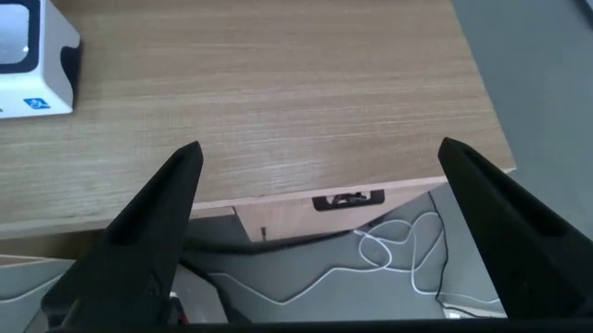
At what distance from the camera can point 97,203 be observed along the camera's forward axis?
1.019ft

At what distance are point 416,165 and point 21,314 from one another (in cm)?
116.1

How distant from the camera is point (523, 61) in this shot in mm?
1469

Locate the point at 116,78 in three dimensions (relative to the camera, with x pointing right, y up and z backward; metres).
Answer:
(-0.218, 0.106, -0.365)

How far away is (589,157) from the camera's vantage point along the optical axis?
51.06 inches

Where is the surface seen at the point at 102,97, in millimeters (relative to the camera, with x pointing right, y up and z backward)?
(-228, 79, -353)

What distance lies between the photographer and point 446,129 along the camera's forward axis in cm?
39.0

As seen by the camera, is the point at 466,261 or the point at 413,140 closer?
the point at 413,140

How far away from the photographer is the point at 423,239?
43.18 inches

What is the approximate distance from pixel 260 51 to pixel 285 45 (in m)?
0.035

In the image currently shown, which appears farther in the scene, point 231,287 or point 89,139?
point 231,287

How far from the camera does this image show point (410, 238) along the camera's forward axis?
3.579ft

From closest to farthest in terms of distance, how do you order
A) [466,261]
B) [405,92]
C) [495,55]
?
[405,92]
[466,261]
[495,55]

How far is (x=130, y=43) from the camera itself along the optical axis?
0.385 metres

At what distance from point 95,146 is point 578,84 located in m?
1.975

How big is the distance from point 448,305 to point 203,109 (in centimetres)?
104.9

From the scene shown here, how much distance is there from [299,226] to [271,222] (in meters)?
0.137

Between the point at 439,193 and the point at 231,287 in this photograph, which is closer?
the point at 231,287

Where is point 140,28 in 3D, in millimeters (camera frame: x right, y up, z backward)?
(-205, 180, -395)

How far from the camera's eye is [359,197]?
39.5 centimetres

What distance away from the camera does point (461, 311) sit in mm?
1005

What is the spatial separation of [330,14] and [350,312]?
88.8cm

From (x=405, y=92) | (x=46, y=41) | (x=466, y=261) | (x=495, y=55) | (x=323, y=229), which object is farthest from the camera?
(x=495, y=55)
